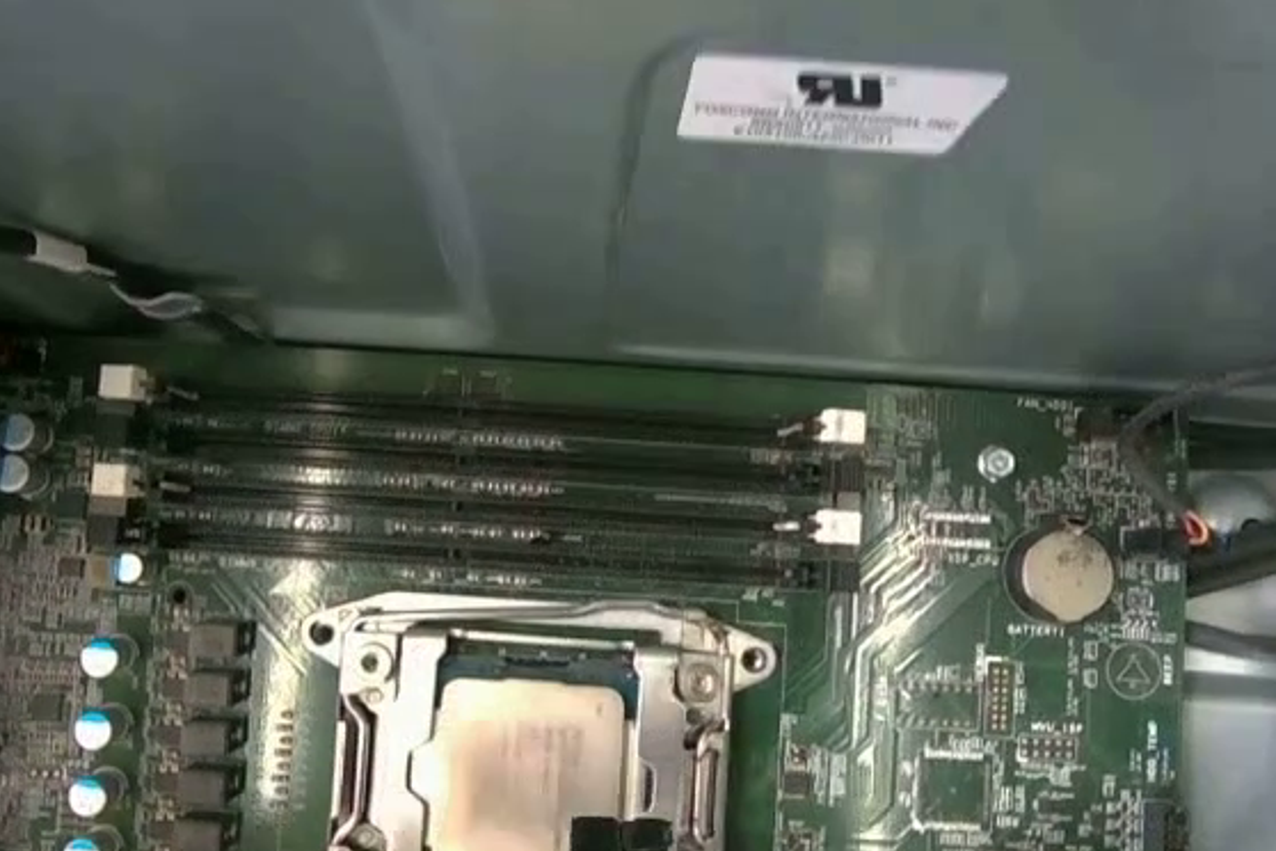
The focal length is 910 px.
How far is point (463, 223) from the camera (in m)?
0.133
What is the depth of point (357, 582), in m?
0.198
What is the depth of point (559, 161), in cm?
10.9
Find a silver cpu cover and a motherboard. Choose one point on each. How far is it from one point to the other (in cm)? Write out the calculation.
Silver cpu cover: pixel (467, 774), depth ≈ 18.8 cm
Motherboard: pixel (218, 632), depth ≈ 19.1 cm
Difference across the image ≈ 6.0 cm
Depth difference = 19.1 − 18.8 = 0.3 cm
Total distance = √(difference across the image² + depth difference²) = √(6.0² + 0.3²) = 6.0 cm
